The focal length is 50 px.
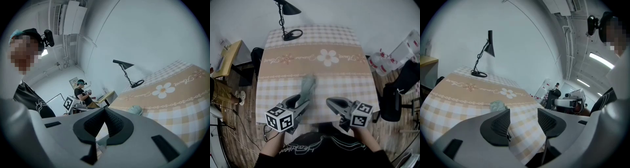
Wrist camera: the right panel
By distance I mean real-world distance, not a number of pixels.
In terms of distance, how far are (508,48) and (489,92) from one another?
0.825 m

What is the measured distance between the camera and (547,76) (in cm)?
203.3

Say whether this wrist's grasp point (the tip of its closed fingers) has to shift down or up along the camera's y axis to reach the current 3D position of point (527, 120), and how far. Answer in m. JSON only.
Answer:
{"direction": "down", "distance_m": 0.202}

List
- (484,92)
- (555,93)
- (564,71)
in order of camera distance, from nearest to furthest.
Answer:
(484,92), (555,93), (564,71)

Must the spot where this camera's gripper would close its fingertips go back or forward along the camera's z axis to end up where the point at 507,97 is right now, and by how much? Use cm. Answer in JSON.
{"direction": "forward", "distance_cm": 33.2}

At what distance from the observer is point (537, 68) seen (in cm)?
142.1

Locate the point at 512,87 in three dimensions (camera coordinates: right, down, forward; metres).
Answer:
(-0.177, 0.054, 0.691)

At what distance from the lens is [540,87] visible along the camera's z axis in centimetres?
203.5

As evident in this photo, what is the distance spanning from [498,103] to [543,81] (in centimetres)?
197.1

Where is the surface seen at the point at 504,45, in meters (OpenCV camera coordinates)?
(-0.351, -0.675, 0.691)

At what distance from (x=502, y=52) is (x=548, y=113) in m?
0.996

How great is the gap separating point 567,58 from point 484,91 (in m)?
3.066

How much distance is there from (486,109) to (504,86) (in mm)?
398

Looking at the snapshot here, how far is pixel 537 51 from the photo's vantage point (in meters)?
1.146

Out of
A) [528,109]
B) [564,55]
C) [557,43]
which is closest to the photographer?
[528,109]

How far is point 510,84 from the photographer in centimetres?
76.9

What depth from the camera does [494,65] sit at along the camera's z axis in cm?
75.7

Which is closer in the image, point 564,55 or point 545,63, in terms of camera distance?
point 545,63

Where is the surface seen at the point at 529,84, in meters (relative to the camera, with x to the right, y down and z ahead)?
(0.144, 0.004, 1.531)

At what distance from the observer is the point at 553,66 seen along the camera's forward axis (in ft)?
6.411

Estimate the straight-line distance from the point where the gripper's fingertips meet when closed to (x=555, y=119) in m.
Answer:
0.069

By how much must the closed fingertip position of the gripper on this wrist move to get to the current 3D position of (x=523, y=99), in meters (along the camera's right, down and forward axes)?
(-0.019, 0.127, 0.436)

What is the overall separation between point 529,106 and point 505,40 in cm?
106.3

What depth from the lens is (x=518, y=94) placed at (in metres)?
0.588

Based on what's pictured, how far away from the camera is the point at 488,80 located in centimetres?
51.5

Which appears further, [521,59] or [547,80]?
[547,80]

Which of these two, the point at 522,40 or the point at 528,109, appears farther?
the point at 522,40
